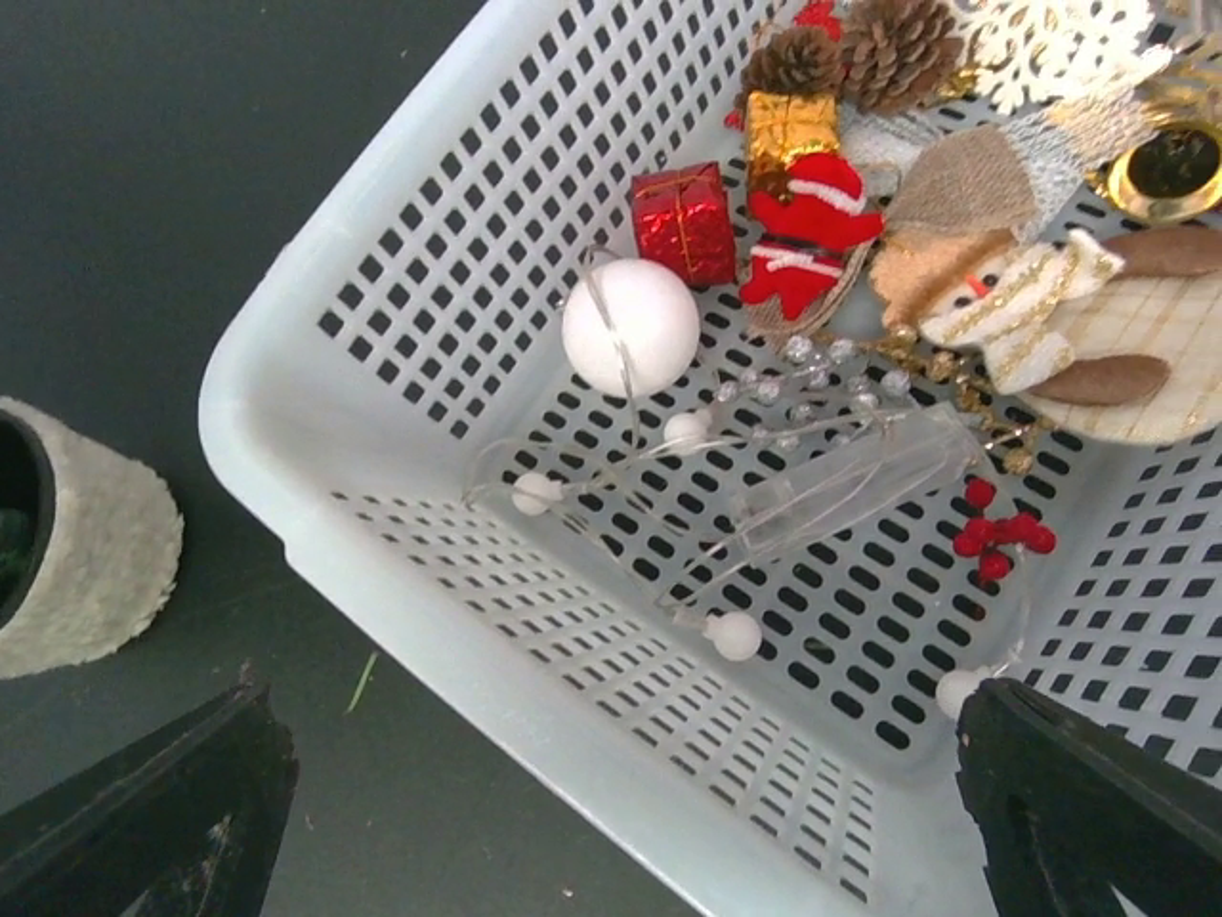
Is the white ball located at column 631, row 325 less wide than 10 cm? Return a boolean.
True
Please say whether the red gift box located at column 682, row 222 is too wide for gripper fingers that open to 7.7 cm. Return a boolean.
False
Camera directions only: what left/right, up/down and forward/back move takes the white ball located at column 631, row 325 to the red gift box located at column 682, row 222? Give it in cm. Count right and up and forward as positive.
[+1.9, +3.9, +1.5]
